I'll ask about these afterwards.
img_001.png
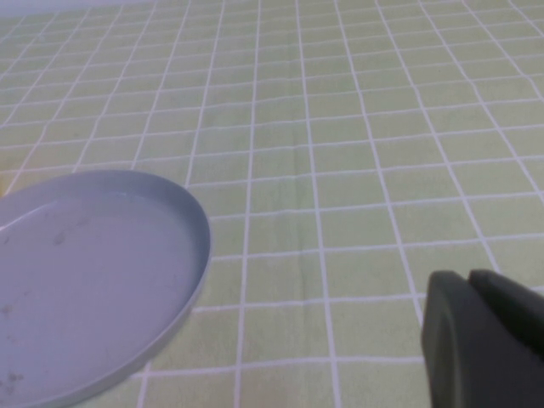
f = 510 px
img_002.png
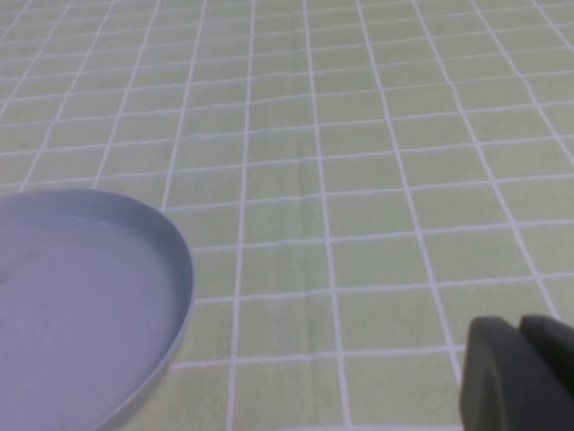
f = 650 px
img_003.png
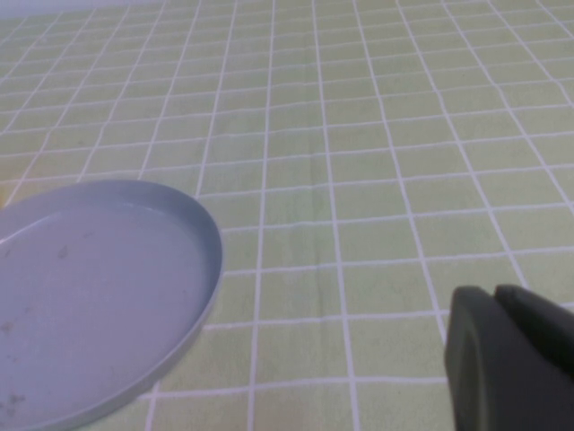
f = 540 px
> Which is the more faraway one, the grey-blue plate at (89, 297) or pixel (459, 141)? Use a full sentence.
Depth comparison of the grey-blue plate at (89, 297) and pixel (459, 141): the farther is pixel (459, 141).
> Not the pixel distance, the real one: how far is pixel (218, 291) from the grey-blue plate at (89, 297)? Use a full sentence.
The distance of pixel (218, 291) from the grey-blue plate at (89, 297) is about 7.8 centimetres.
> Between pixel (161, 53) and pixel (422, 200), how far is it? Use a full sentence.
distance from pixel (422, 200) to pixel (161, 53) is roughly 38.3 centimetres
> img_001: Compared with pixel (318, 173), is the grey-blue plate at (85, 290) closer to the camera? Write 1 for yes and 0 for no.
1
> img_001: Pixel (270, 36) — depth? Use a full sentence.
Pixel (270, 36) appears at a camera distance of 61.8 centimetres.
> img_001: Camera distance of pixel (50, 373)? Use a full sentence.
The distance from the camera to pixel (50, 373) comes out to 28.4 centimetres.
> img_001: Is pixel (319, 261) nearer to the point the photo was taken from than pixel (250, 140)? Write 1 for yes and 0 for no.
1
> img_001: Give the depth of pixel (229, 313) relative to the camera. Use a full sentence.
Seen from the camera, pixel (229, 313) lies at a depth of 30.7 centimetres.
